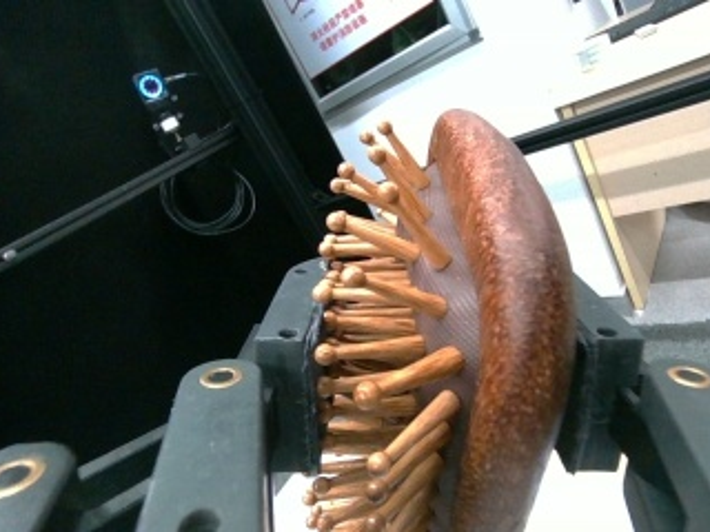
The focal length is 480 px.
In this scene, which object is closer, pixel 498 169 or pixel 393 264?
pixel 498 169

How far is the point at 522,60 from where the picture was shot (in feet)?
3.838

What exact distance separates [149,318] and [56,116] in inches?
21.31

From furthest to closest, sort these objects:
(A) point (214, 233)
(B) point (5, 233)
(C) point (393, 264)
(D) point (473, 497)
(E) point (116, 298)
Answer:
(A) point (214, 233) → (E) point (116, 298) → (B) point (5, 233) → (C) point (393, 264) → (D) point (473, 497)

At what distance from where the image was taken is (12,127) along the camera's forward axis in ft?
3.701

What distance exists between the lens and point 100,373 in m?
1.227

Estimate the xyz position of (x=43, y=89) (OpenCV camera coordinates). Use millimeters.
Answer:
(-733, -416, 1172)

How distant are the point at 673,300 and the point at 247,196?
1.308m

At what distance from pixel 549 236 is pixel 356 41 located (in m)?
1.439

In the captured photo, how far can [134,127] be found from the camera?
1302 millimetres

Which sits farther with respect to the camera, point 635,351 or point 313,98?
point 313,98

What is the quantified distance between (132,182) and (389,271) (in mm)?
1278

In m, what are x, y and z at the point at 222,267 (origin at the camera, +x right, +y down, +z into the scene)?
(-0.390, 0.003, 1.461)

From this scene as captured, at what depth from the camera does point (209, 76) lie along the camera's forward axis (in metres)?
1.356

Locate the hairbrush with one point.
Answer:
(469, 333)

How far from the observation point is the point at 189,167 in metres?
1.354

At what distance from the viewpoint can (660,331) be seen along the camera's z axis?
1.294m

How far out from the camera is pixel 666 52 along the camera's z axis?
0.964 m
